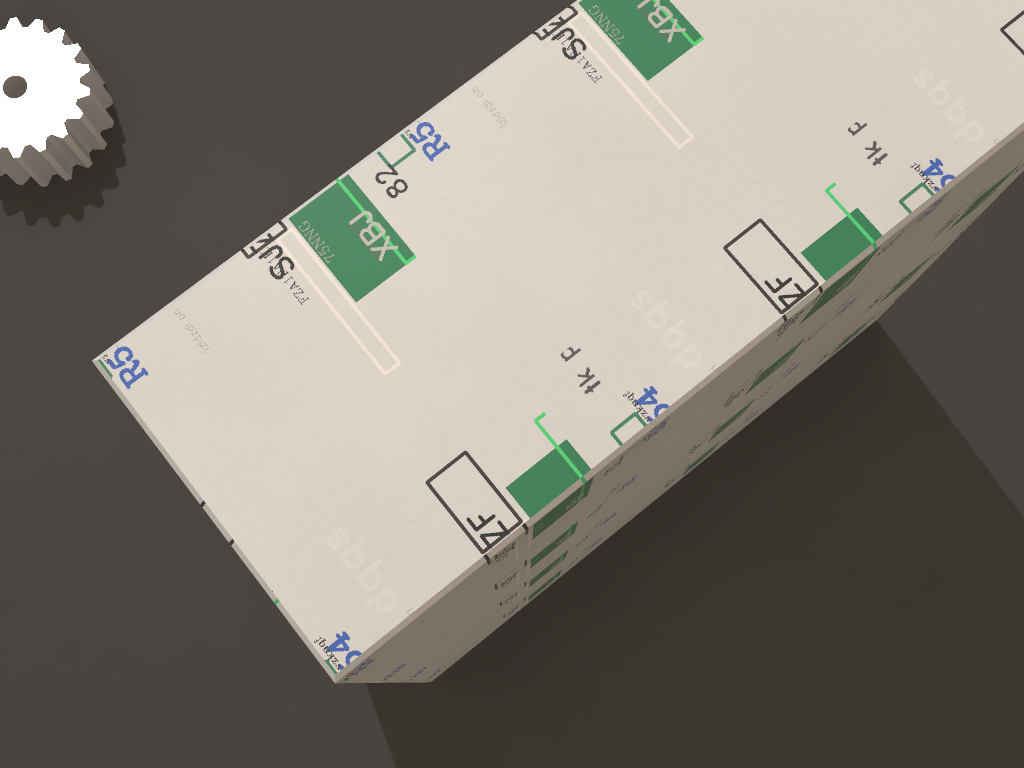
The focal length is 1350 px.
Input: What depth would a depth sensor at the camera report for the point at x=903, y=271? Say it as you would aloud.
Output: two hundred eighty-eight millimetres
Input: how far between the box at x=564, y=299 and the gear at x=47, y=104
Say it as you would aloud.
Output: two hundred fifty-one millimetres
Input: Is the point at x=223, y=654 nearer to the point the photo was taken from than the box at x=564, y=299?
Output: no
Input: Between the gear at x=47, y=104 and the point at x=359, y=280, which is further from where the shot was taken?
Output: the gear at x=47, y=104
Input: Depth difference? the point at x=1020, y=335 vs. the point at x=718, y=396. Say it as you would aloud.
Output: one hundred seventy-one millimetres
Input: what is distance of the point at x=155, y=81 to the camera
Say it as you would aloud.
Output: four hundred fifteen millimetres
